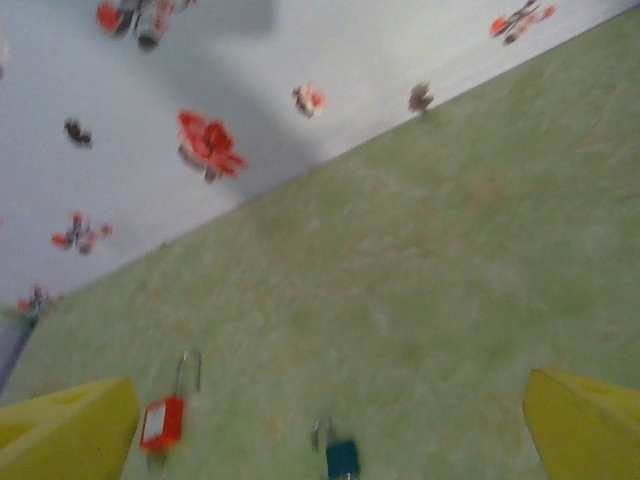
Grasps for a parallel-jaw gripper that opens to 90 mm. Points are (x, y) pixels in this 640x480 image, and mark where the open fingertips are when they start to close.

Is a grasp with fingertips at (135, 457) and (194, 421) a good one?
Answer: Yes

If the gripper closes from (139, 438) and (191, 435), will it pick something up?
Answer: Yes

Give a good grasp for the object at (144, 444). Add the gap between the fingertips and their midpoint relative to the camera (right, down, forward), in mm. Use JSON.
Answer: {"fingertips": [[163, 462], [178, 387]], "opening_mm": 80, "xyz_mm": [-167, 200, 425]}

